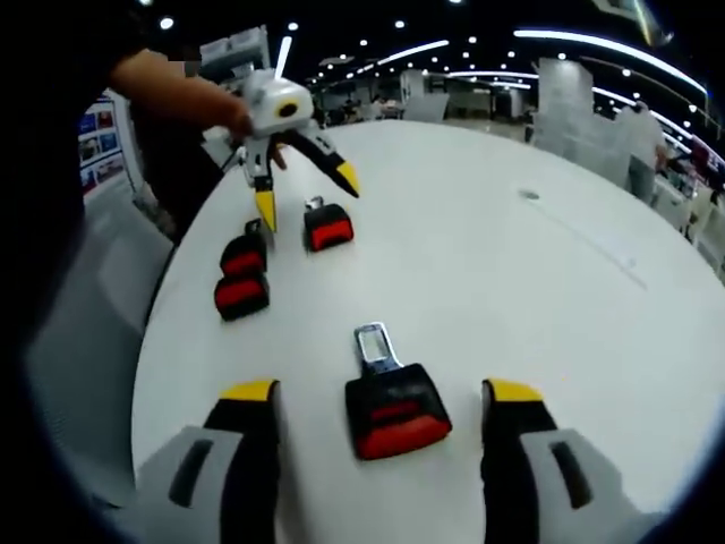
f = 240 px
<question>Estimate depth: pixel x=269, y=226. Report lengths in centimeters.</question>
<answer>Looks like 25.5 centimeters.</answer>
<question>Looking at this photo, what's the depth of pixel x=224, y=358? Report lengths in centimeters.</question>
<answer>That's 16.4 centimeters.</answer>
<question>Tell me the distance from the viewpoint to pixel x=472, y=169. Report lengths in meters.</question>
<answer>Its depth is about 0.442 meters.</answer>
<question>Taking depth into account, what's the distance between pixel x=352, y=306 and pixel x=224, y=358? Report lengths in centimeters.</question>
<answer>11.9 centimeters</answer>
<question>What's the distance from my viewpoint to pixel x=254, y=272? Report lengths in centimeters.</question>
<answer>20.3 centimeters.</answer>
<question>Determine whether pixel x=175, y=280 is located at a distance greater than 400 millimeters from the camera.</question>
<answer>No.</answer>
